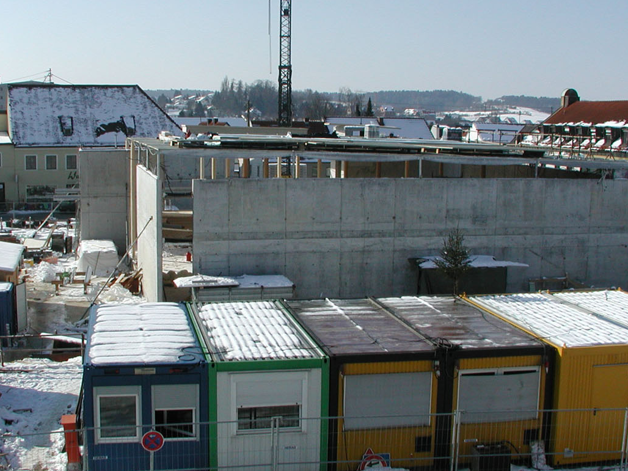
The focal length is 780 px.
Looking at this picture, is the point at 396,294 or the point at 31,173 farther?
the point at 31,173

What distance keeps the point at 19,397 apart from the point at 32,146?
141ft

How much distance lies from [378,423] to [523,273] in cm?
1291

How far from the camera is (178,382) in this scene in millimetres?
11917

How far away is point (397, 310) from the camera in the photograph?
1575 centimetres

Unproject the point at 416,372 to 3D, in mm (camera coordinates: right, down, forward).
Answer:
(1680, 2240, 12761)

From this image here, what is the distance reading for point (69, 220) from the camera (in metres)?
48.2

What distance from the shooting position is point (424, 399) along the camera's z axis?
506 inches

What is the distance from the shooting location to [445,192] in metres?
23.3

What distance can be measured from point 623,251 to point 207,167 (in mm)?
20692

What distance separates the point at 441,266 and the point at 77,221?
2539 centimetres

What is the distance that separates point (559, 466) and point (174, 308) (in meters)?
7.60

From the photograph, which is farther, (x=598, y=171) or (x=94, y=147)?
(x=94, y=147)

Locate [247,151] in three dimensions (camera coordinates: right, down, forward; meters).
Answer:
(-2.03, -2.53, 23.51)

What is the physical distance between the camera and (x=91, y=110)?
197 ft

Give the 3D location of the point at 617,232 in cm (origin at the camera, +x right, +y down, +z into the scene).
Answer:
(960, -9, 2518)

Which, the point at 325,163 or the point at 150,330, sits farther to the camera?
the point at 325,163

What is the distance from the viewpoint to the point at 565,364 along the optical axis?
13.0 metres

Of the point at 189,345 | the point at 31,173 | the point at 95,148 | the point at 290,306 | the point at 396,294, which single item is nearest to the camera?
the point at 189,345

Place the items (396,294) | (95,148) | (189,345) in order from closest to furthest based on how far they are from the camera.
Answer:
(189,345), (396,294), (95,148)

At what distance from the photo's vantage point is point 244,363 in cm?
1199

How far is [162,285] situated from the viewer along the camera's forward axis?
22.6 metres

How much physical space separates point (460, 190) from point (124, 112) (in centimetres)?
4270
